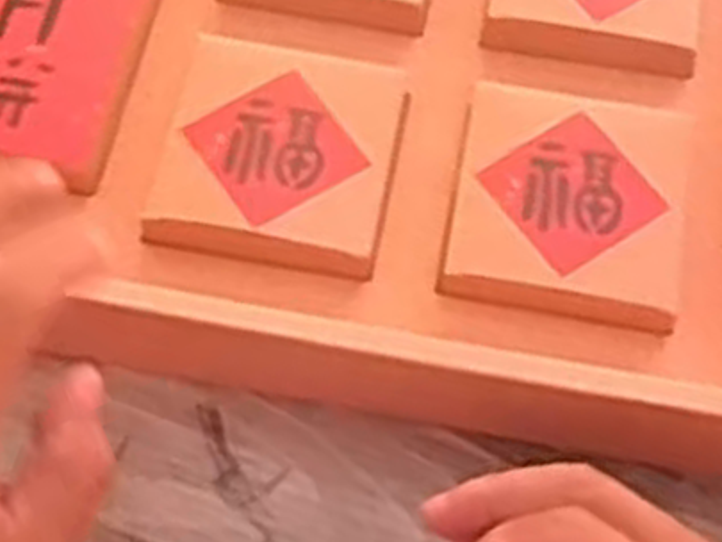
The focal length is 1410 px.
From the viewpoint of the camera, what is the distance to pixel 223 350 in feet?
1.748

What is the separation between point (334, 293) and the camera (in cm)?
51.6

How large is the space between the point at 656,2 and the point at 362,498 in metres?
0.228

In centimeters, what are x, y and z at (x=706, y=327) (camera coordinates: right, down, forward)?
(12.5, 2.0, 51.3)

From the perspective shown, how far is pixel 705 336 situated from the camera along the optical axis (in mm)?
512

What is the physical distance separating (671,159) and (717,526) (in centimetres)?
13.5

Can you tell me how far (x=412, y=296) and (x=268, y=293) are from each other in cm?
5.3

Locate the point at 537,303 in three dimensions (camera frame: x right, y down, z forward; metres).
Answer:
(0.063, 0.012, 0.505)

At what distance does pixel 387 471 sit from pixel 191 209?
0.391ft

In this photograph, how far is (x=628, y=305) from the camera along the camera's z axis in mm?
506

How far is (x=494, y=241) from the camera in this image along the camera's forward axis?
513 mm

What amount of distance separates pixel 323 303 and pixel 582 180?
0.347 ft

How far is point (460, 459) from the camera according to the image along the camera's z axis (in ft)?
1.715

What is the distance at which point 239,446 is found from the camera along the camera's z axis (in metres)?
0.527

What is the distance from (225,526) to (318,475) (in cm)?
3.8

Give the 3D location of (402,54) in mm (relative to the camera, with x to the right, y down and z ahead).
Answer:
(17, -89, 573)

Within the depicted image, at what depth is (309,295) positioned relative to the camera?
516 mm

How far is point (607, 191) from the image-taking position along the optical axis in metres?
0.520
